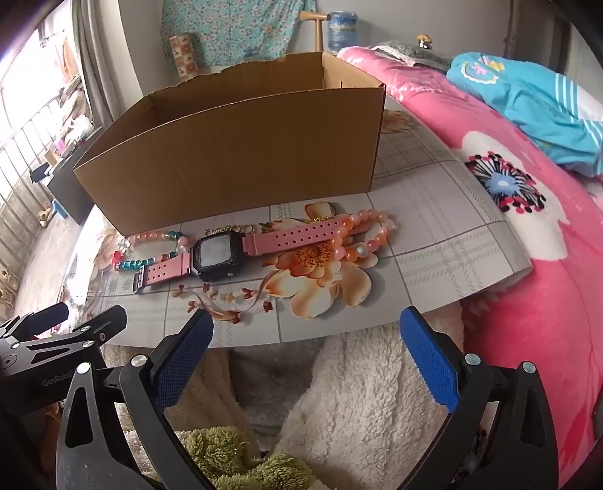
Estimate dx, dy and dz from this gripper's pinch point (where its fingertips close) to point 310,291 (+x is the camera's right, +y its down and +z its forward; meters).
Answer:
(0.001, -0.004, 0.041)

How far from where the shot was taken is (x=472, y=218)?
17.5 centimetres

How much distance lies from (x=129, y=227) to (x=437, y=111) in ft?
1.584

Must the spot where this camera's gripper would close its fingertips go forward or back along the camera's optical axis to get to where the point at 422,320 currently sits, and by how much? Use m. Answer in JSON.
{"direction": "back", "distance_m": 0.039}

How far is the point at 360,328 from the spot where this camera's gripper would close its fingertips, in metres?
0.045

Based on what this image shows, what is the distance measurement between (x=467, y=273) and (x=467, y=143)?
213mm

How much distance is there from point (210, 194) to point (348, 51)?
847 mm

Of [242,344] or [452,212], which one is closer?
[242,344]

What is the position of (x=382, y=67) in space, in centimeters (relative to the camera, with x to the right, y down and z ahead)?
(20.0, -48.2, 45.7)

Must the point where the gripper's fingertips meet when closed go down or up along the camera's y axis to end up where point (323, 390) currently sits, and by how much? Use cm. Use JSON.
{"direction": "down", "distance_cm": 9.2}

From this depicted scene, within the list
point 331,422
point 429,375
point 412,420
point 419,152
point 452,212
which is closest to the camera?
point 429,375

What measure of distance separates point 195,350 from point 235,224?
14.5 centimetres

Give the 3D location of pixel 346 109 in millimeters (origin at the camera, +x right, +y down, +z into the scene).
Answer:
(28, -101, 145)

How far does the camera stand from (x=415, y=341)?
3.50 inches

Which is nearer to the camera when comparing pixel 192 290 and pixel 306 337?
pixel 306 337

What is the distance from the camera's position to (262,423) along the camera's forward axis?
0.445m

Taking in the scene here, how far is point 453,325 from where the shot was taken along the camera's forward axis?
166 mm

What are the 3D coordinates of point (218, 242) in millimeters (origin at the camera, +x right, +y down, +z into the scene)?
(-74, -5, 183)

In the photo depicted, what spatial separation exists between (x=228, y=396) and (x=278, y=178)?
0.825ft

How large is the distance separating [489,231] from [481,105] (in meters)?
0.456

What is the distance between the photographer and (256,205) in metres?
0.219

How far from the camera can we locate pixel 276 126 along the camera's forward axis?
15.1 centimetres

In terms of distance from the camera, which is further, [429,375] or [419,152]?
[419,152]

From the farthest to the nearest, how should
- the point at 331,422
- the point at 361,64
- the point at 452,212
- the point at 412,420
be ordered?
1. the point at 361,64
2. the point at 452,212
3. the point at 331,422
4. the point at 412,420

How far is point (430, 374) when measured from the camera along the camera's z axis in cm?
7.0

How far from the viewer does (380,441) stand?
125 millimetres

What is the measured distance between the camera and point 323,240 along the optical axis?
7.58 inches
